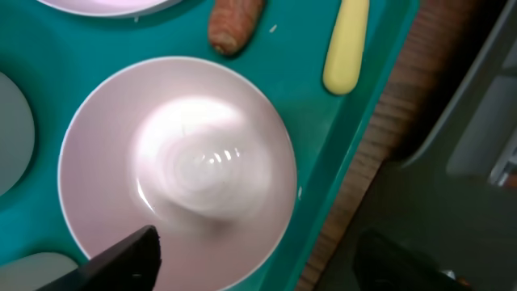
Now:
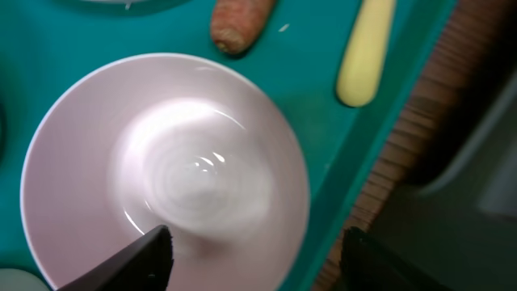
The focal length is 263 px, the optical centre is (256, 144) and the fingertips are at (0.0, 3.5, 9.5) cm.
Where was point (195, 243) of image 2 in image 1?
[204, 223]
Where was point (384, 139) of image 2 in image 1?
[367, 122]
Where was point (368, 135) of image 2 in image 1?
[353, 119]
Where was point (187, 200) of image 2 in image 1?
[197, 188]
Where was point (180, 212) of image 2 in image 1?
[192, 199]
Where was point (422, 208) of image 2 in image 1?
[399, 179]
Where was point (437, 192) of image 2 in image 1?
[412, 164]
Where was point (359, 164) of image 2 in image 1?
[346, 147]
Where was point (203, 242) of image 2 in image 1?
[211, 222]
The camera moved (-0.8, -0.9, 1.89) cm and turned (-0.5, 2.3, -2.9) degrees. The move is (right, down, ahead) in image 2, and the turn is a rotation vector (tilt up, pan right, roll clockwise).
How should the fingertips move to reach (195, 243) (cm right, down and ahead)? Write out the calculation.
In image 1: (204, 223)
Lens distortion: small
Corrected for the turn = (204, 223) rotated by (0.5, -2.3, 2.9) degrees = (189, 218)
Shift in y = 218 - 243 = -25 px
Pixels from centre = 218 - 144 = 74 px
Depth = (focal length * move down - pixels from centre * move ahead) / shift = (263 * (-0.9) - 74 * 1.89) / (-25) = (-236.7 - 139.86) / (-25) = -376.56 / (-25) = 15.1 cm
Right of the camera = (x - centre x) * depth / focal length = (195 - 256) * 15.1 / 263 = -3.5 cm
Down from the camera = (y - centre y) * depth / focal length = (243 - 144) * 15.1 / 263 = 5.7 cm
Offset = (right, down, depth) - fingertips = (-3.5, 5.7, 15.1) - (0.0, 3.5, 9.5) = (-3.5, 2.2, 5.6) cm
Between the fingers? no
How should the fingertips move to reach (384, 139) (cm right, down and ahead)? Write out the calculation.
In image 1: (367, 122)
Lens distortion: small
Corrected for the turn = (367, 122) rotated by (0.5, -2.3, 2.9) degrees = (356, 125)
Shift in x = 356 - 384 = -28 px
Pixels from centre = 356 - 256 = 100 px
Depth = (focal length * move right - pixels from centre * move ahead) / shift = (263 * (-0.8) - 100 * 1.89) / (-28) = (-210.4 - 189) / (-28) = -399.4 / (-28) = 14.3 cm
Right of the camera = (x - centre x) * depth / focal length = (384 - 256) * 14.3 / 263 = 7.0 cm
Down from the camera = (y - centre y) * depth / focal length = (139 - 144) * 14.3 / 263 = -0.3 cm
Offset = (right, down, depth) - fingertips = (7.0, -0.3, 14.3) - (0.0, 3.5, 9.5) = (7.0, -3.8, 4.8) cm
Between the fingers? no
